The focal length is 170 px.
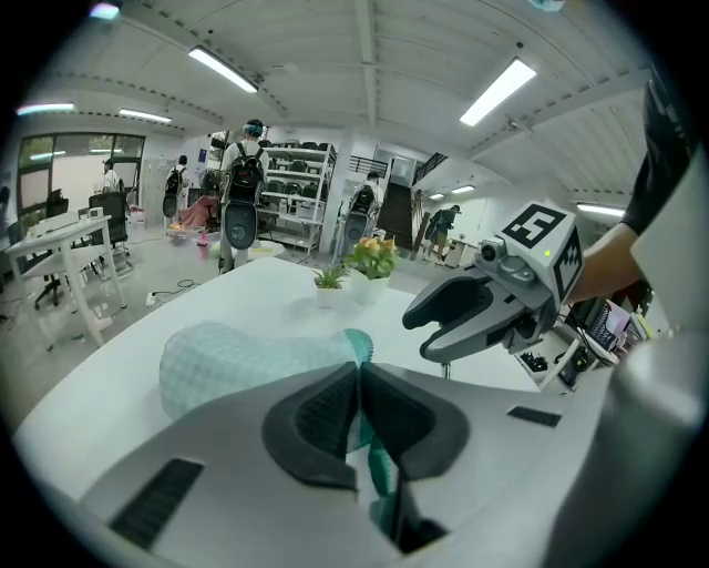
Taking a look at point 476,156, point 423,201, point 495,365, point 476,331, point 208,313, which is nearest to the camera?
point 476,331

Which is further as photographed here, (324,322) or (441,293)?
(324,322)

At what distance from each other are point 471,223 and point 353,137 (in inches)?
147.24

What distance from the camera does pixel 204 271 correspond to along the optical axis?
5.249ft

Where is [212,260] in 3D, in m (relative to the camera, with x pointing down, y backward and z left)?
(-0.314, -1.835, 1.934)

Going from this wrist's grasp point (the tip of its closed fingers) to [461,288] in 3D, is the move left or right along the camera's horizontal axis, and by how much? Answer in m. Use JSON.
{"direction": "right", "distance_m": 0.114}

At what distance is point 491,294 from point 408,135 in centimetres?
369.7

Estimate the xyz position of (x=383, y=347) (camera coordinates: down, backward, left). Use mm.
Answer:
(103, -257, -44)

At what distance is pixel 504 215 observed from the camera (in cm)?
284.6

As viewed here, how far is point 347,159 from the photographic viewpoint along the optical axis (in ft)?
8.738

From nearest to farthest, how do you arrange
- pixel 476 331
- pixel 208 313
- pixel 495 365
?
pixel 476 331 < pixel 208 313 < pixel 495 365

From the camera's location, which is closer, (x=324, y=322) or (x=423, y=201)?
(x=324, y=322)

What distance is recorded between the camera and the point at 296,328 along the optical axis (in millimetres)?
248

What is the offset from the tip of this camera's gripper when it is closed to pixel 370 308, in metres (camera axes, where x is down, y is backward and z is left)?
(0.002, -0.247, -0.023)

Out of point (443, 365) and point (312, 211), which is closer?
point (443, 365)

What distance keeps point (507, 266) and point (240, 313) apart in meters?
0.359

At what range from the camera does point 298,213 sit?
2.783 metres

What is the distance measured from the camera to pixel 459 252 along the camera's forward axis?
152.62 inches

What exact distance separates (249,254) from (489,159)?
4.474 meters

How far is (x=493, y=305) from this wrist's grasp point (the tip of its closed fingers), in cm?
12.0

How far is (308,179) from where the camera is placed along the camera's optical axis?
106.18 inches

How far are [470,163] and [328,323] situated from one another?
13.186ft

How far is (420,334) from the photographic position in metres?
0.309

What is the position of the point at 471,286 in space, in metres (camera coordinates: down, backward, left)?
(0.004, -0.168, -0.130)

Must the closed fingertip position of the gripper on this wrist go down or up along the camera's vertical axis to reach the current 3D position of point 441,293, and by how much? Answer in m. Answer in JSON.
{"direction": "up", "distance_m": 0.042}

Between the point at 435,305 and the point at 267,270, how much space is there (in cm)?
40.0

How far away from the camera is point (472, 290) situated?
0.168 meters
